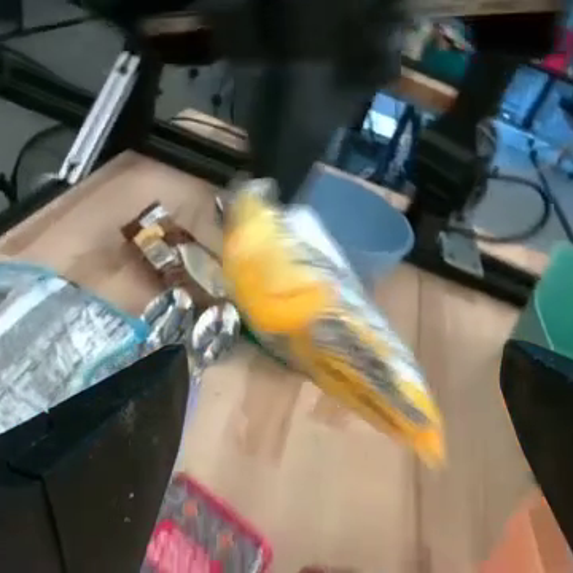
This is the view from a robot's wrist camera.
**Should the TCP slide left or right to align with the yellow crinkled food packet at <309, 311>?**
left

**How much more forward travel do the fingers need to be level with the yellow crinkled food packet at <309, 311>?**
3.7 centimeters

